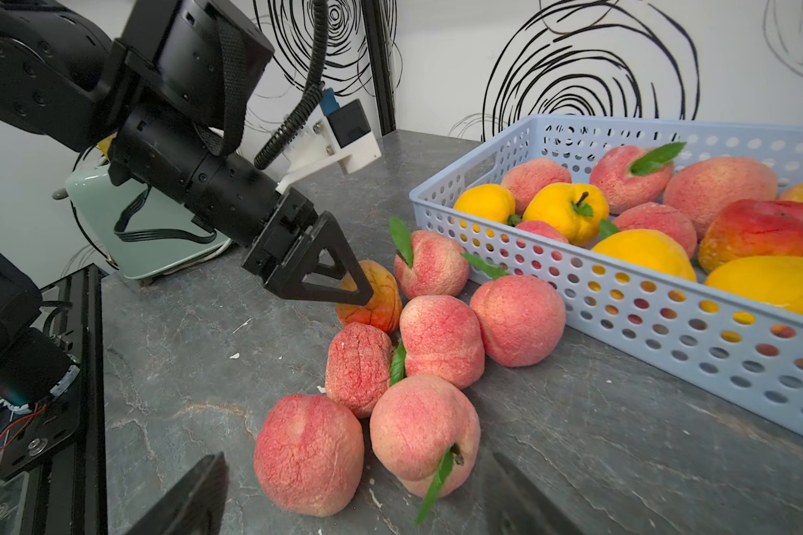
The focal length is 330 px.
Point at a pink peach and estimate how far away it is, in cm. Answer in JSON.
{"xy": [439, 324], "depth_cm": 23.8}
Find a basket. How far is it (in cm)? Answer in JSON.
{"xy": [639, 298], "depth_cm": 22.7}
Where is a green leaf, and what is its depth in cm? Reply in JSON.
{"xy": [655, 160], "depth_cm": 32.6}
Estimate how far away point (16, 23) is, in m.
0.166
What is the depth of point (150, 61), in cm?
19.1
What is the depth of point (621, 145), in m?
0.390
